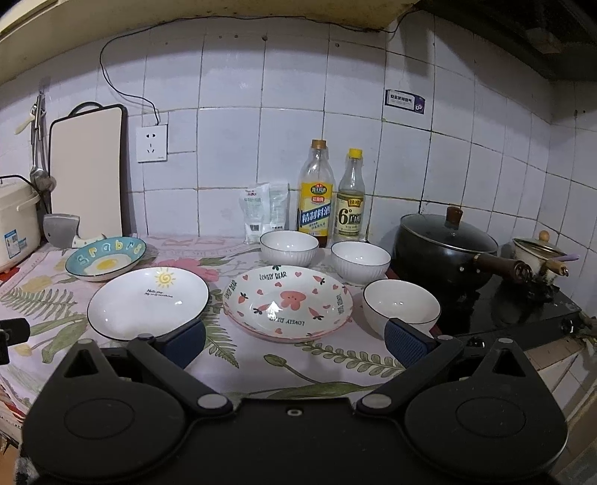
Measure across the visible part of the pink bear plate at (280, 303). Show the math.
Real size ~ 19.6 cm
Edges: (224, 299), (352, 309)
Apparent size = sqrt((352 - 224)**2 + (309 - 299)**2) = 128 px
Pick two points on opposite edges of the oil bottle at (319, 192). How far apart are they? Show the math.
Real size ~ 7.6 cm
Edges: (300, 191), (332, 194)
Apparent size = sqrt((332 - 300)**2 + (194 - 191)**2) = 32 px
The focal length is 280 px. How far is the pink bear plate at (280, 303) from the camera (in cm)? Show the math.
Depth = focal length * real size / apparent size = 280 * 19.6 / 128 = 42.9 cm
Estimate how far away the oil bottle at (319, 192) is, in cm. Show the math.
Depth = focal length * real size / apparent size = 280 * 7.6 / 32 = 66.5 cm
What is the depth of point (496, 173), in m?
0.70
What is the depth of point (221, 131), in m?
0.60
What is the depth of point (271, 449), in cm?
4.4
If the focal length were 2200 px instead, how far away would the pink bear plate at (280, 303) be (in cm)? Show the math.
Depth = focal length * real size / apparent size = 2200 * 19.6 / 128 = 336.9 cm
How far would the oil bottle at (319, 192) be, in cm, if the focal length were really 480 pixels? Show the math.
Depth = focal length * real size / apparent size = 480 * 7.6 / 32 = 114.0 cm
